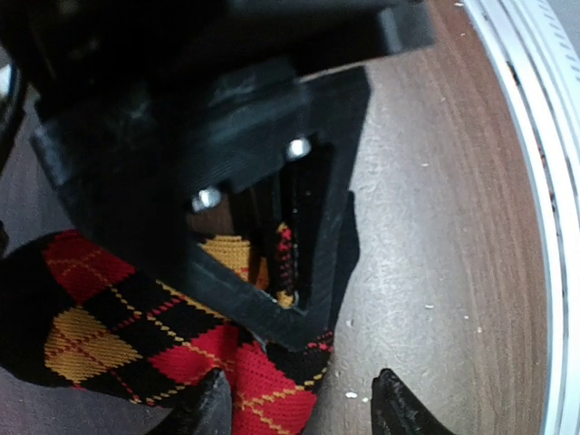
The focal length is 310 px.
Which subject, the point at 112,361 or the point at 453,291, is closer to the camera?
the point at 112,361

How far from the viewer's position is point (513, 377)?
125 mm

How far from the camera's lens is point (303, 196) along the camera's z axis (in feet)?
0.257

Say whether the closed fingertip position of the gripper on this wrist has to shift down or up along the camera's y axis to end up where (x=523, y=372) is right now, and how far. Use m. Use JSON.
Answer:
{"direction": "down", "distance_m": 0.029}

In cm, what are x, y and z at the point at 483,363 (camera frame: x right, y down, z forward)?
(9.4, 6.9, 12.4)

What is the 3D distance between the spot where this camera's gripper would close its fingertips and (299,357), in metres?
0.010

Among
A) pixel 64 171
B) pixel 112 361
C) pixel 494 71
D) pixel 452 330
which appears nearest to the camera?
pixel 64 171

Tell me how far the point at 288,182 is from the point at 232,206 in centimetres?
4.6

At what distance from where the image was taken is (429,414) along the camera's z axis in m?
0.063

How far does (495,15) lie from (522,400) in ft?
0.851

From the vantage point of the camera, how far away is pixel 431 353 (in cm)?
12.2

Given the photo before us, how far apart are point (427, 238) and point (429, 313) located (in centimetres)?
3.3

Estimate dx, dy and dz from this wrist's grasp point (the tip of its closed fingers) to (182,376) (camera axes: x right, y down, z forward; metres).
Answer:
(-0.047, 0.006, 0.012)

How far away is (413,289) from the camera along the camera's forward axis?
0.409 ft

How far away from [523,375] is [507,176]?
11.3 centimetres

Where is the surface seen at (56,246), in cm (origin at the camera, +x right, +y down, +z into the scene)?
(-10.3, 0.9, 10.2)

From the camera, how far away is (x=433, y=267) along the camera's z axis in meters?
0.127

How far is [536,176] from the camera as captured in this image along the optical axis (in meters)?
0.141

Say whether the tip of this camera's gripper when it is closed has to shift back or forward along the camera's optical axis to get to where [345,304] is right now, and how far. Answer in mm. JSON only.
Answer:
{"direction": "forward", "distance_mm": 28}

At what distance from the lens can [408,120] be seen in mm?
135

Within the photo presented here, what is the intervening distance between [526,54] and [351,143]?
0.206 metres

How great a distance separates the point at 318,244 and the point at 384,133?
0.257 feet

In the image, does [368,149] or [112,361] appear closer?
[112,361]

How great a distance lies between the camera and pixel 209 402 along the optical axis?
0.074 meters

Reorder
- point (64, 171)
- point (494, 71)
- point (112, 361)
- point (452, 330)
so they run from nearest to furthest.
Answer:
point (64, 171), point (112, 361), point (452, 330), point (494, 71)

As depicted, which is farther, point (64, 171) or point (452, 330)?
point (452, 330)

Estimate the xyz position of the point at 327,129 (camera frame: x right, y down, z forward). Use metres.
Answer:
(0.006, -0.020, 0.060)
